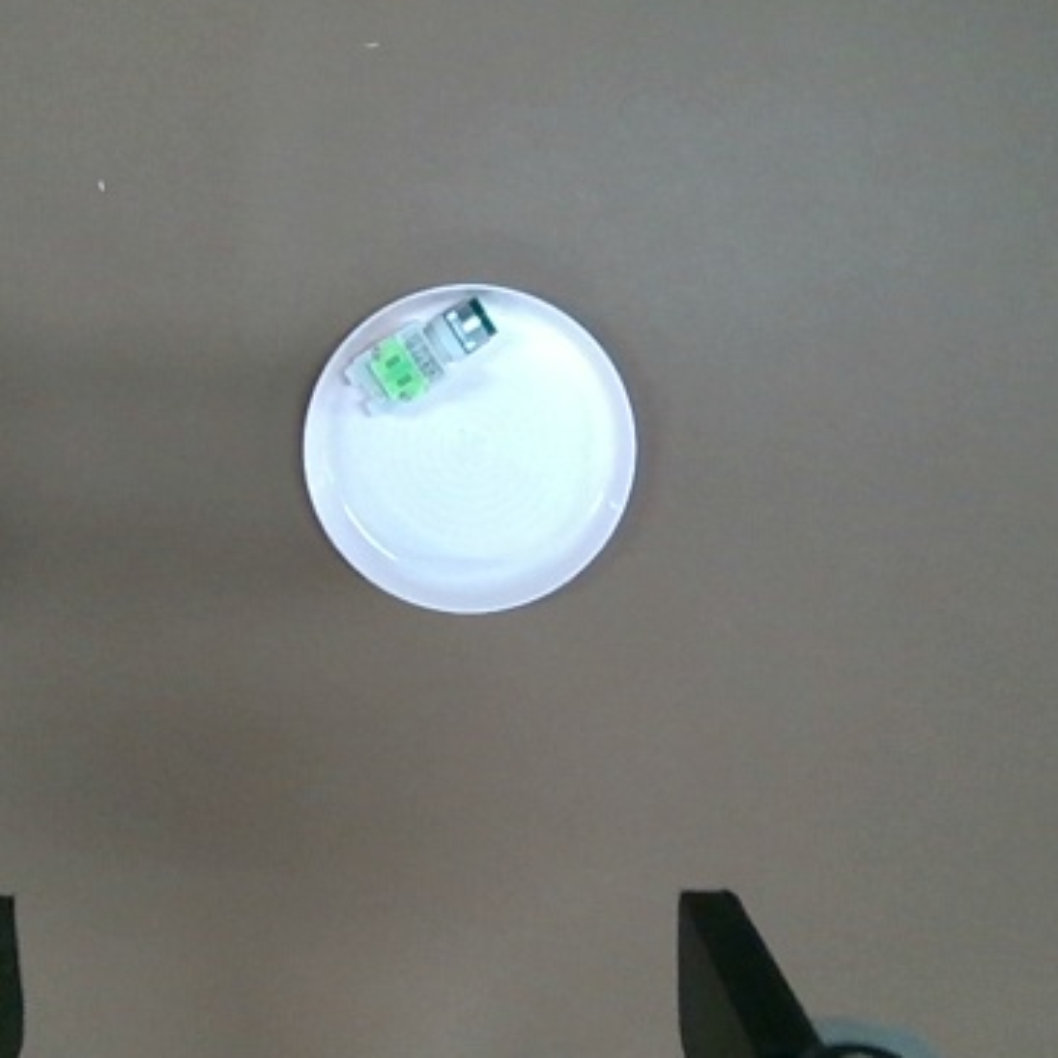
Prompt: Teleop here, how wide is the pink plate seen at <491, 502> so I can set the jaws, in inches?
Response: 7.3 in

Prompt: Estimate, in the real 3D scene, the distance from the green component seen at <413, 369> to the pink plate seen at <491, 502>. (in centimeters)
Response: 9.4 cm

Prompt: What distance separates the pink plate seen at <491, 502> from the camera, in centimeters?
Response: 64.6 cm

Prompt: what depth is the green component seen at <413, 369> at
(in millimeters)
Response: 606 mm

